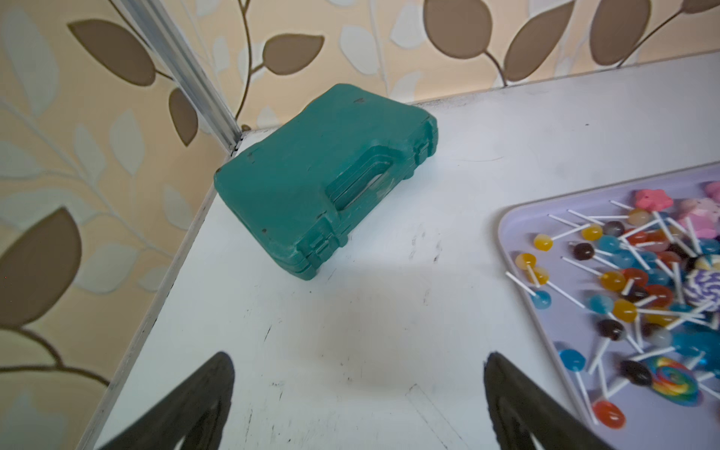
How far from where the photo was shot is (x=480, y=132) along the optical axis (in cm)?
34.5

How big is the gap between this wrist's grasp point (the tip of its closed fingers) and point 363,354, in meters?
0.139

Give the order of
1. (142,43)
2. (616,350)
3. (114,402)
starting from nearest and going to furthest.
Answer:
1. (616,350)
2. (114,402)
3. (142,43)

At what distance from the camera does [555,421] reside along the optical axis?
64mm

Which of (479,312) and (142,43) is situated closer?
(479,312)

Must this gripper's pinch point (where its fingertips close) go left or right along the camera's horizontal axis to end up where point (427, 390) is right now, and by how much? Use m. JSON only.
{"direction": "right", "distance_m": 0.053}

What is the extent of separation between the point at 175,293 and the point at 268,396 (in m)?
0.178

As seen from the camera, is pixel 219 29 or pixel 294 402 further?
pixel 219 29

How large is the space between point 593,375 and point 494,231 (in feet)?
0.417

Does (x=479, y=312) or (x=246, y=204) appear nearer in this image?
(x=479, y=312)

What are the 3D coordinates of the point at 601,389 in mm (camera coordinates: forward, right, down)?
(176, 169, 108)

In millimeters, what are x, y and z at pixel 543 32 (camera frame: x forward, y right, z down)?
(364, 267, -260)

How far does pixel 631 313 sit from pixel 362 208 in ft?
0.756

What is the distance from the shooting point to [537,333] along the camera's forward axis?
0.667 feet

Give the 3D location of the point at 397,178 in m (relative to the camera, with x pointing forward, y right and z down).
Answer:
(0.291, 0.044, -0.049)

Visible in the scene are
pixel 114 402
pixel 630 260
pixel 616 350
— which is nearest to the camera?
pixel 616 350

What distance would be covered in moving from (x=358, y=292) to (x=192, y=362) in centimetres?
18.0

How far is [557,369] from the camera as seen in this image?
18.8cm

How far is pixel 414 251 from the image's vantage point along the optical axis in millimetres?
266

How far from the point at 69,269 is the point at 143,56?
0.284 m

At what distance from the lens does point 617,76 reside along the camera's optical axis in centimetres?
35.2

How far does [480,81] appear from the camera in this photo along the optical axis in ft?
1.371

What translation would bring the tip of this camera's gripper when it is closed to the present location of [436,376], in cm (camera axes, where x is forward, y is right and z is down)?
(10.6, 6.2, 6.4)

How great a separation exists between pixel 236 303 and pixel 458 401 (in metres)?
0.234

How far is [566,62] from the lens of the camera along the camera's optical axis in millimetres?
390

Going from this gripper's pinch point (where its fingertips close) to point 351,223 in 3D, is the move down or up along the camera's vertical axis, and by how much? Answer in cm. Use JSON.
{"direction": "up", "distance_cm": 5.1}

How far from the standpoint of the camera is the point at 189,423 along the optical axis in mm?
71
